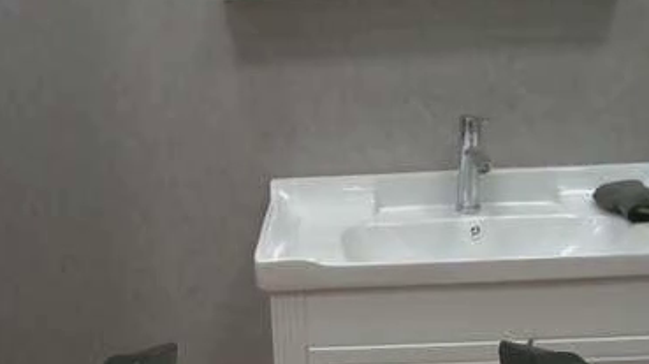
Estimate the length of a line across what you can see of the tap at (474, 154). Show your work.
Actual size ≈ 19.0 cm
Opposite edges: (471, 214), (476, 117)
Size in pixels = sqrt((476 - 471)^2 + (214 - 117)^2) = 97 px
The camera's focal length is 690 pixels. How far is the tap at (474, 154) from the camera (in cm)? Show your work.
Distance from the camera = focal length * actual size / size in pixels = 690 * 19.0 / 97 = 135.2 cm
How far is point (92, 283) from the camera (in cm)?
147.0
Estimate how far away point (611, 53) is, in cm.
136.3
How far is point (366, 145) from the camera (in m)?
1.402
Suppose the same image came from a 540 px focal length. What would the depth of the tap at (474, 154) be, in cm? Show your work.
Distance from the camera = focal length * actual size / size in pixels = 540 * 19.0 / 97 = 105.8 cm
